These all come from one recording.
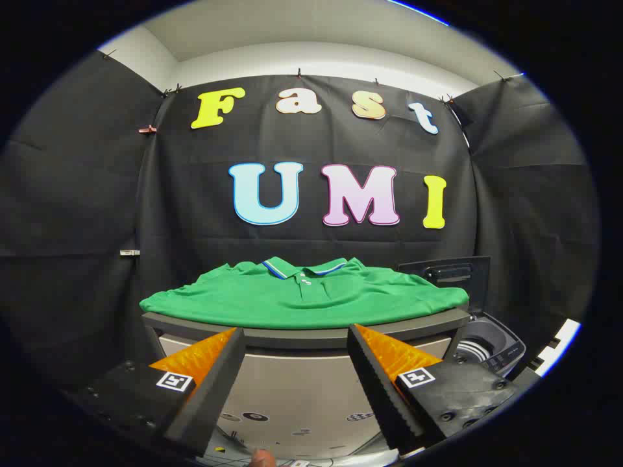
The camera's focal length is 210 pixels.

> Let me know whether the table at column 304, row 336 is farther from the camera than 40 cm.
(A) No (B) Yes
(A)
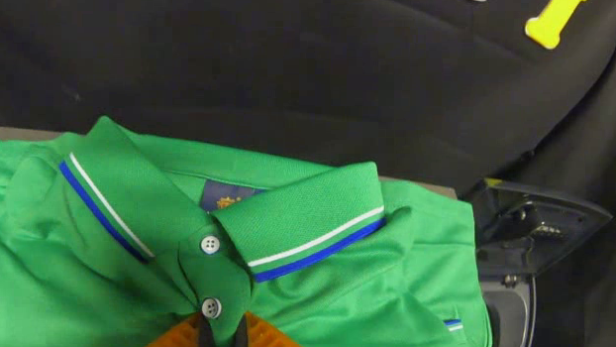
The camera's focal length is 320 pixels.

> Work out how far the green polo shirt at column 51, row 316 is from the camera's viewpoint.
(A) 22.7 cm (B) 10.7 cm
(B)
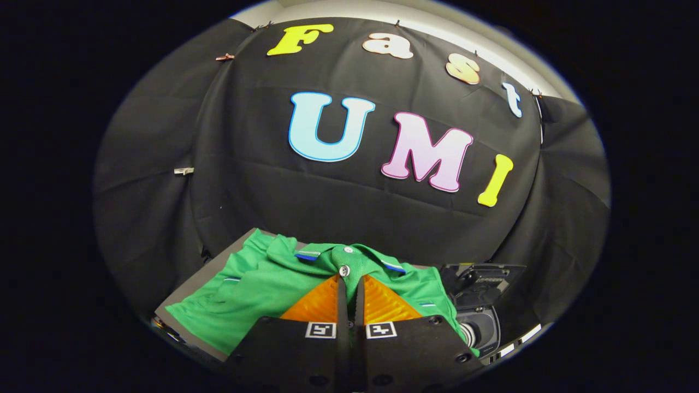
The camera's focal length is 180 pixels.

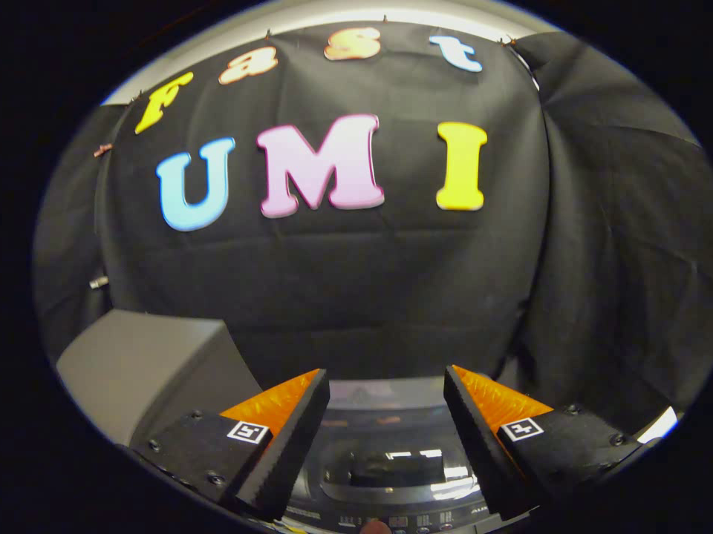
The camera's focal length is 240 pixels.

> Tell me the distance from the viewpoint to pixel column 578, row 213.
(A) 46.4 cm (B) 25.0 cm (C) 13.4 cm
(A)
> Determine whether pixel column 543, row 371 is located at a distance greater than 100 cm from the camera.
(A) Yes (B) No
(B)
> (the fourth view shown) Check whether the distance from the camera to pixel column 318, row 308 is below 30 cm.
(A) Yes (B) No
(B)
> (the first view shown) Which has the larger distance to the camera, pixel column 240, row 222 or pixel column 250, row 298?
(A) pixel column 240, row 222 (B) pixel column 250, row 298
(A)
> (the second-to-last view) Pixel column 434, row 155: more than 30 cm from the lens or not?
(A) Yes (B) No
(A)
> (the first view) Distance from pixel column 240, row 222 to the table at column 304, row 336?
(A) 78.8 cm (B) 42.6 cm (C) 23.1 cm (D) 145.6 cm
(A)
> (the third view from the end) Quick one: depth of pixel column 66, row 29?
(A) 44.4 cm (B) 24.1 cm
(A)
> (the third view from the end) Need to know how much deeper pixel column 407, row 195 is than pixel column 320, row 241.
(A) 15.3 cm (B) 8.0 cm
(B)
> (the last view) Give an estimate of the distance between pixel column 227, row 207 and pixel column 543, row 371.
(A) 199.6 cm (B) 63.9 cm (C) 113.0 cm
(C)
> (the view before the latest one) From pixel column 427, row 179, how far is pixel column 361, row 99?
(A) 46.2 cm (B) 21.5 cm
(A)
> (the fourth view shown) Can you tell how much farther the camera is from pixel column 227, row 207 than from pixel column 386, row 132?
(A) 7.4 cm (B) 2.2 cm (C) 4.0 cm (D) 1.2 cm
(A)
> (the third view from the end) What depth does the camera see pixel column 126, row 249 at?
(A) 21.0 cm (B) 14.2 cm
(B)
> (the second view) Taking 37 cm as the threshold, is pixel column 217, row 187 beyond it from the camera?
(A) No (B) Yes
(A)
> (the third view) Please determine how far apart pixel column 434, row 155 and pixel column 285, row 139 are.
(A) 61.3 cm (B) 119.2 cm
(A)
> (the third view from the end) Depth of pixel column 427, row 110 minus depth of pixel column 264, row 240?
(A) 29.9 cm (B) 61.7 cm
(B)
